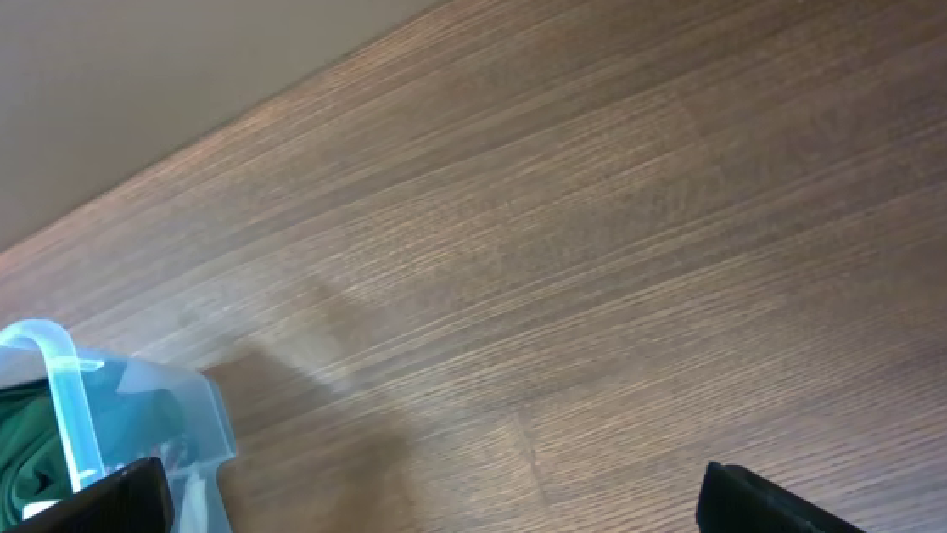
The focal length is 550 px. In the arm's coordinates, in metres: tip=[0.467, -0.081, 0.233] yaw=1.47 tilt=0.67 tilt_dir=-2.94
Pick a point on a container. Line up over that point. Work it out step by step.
Container: pixel (72, 381)
Spot straight below the gripper: (544, 427)
Gap right in the image ≈ -0.143 m
Gap up in the image ≈ 0.020 m
Image right, in the arm's axes = (cos(yaw), sin(yaw)) = (cos(1.47), sin(1.47)) = (0.101, 0.995)
Image up, in the arm's axes = (-sin(yaw), cos(yaw)) = (-0.995, 0.101)
Move = gap right × image right + gap up × image up = -0.143 × (0.101, 0.995) + 0.020 × (-0.995, 0.101) = (-0.034, -0.140) m
Target = tip + move = (0.467, -0.081) + (-0.034, -0.140) = (0.433, -0.221) m
Distance to move = √((-0.034)² + (-0.140)²) = 0.144 m
Lined up before moving (within 0.02 m)? 0.144 ≥ 0.02, so no
